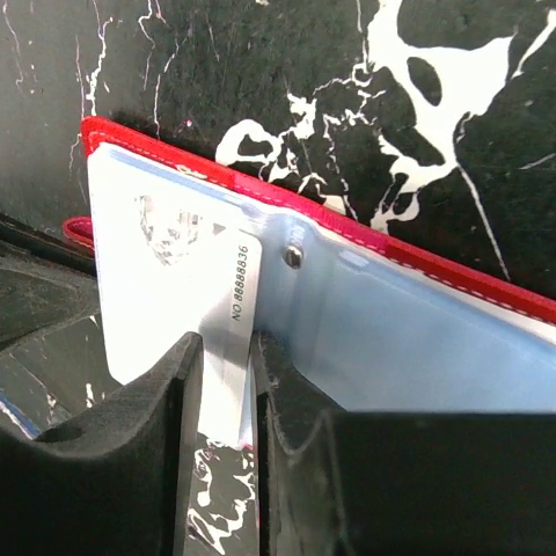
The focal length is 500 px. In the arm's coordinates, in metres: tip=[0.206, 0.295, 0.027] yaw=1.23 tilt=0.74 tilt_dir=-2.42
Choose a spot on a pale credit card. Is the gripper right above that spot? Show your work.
Pale credit card: pixel (175, 251)
Where the gripper would land: (223, 342)
Error right in the picture ~ -0.014 m
Error up in the picture ~ 0.026 m
Picture right, in the arm's axes = (cos(yaw), sin(yaw)) = (cos(1.23), sin(1.23)) = (0.334, 0.942)
Picture up, in the arm's axes = (-sin(yaw), cos(yaw)) = (-0.942, 0.334)
Move = error right * picture right + error up * picture up = -0.014 * (0.334, 0.942) + 0.026 * (-0.942, 0.334) = (-0.029, -0.005) m
Target = tip + move = (0.206, 0.295) + (-0.029, -0.005) = (0.177, 0.290) m
Length of the move = sqrt((-0.029)**2 + (-0.005)**2) = 0.029 m
Lined up (within 0.02 m)? 0.029 >= 0.02, so no
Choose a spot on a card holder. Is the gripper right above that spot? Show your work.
Card holder: pixel (410, 335)
Where the gripper would land: (223, 342)
Error right in the picture ~ 0.052 m
Error up in the picture ~ 0.024 m
Picture right, in the arm's axes = (cos(yaw), sin(yaw)) = (cos(1.23), sin(1.23)) = (0.334, 0.942)
Picture up, in the arm's axes = (-sin(yaw), cos(yaw)) = (-0.942, 0.334)
Move = error right * picture right + error up * picture up = 0.052 * (0.334, 0.942) + 0.024 * (-0.942, 0.334) = (-0.005, 0.057) m
Target = tip + move = (0.206, 0.295) + (-0.005, 0.057) = (0.201, 0.352) m
Length of the move = sqrt((-0.005)**2 + 0.057**2) = 0.057 m
Lined up (within 0.02 m)? 0.057 >= 0.02, so no
